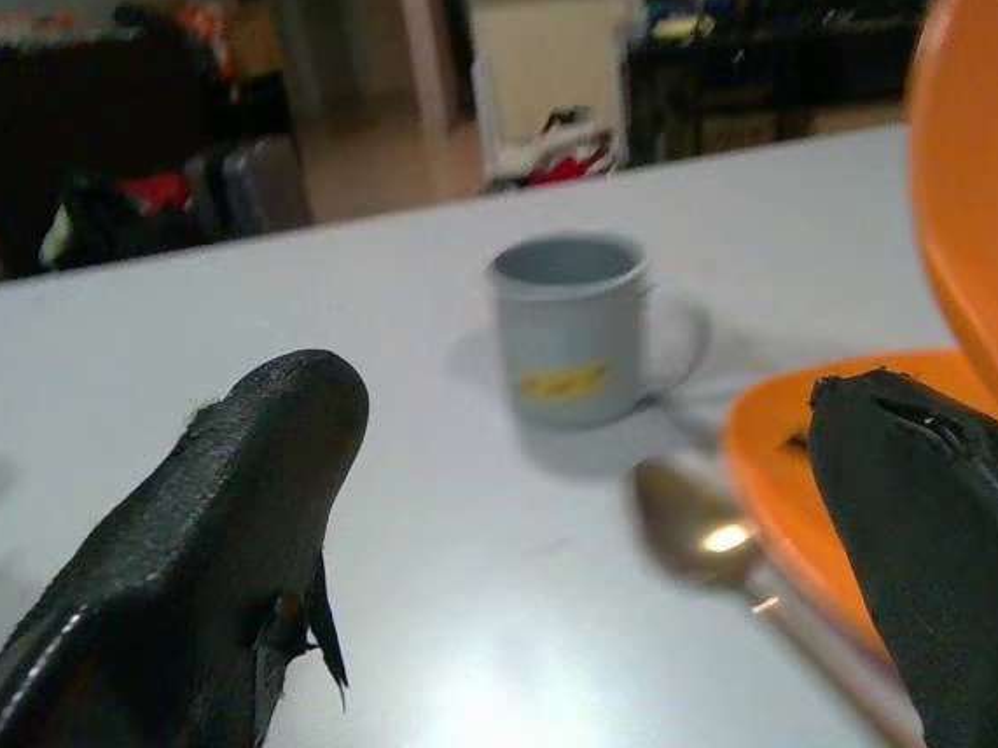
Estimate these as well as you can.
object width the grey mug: 0.07 metres.
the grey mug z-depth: 0.34 metres.
